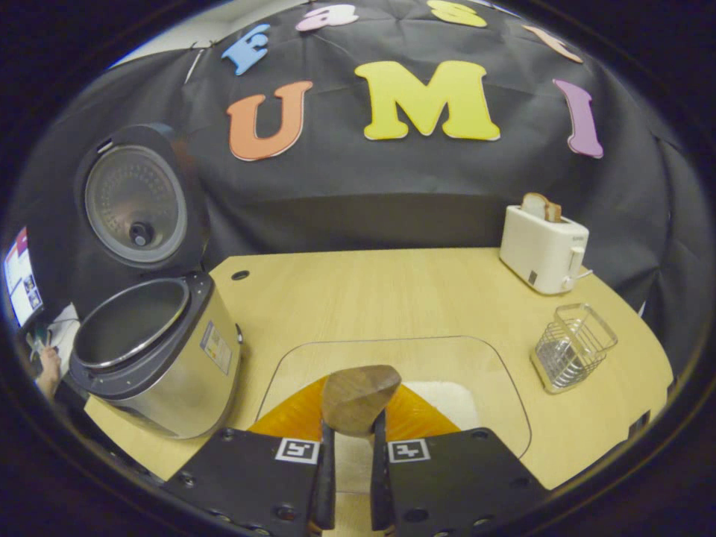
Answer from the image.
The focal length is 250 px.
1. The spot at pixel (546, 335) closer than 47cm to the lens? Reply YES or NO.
YES
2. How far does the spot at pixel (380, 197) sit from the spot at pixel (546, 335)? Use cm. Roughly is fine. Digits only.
57
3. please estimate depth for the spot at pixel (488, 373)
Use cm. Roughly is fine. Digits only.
26
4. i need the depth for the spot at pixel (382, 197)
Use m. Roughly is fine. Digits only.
0.67
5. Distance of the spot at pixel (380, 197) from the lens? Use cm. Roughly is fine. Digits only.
67
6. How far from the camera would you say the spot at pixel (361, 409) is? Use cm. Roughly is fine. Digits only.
9
